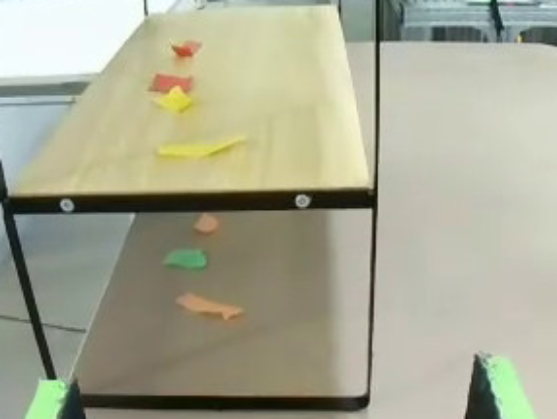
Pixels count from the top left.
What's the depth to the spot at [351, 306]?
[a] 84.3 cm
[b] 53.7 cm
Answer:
b
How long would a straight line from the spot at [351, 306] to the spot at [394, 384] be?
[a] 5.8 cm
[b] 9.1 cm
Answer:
b
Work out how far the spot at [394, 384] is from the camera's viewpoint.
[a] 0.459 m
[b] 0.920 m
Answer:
a
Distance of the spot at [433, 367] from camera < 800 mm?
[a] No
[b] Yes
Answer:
b
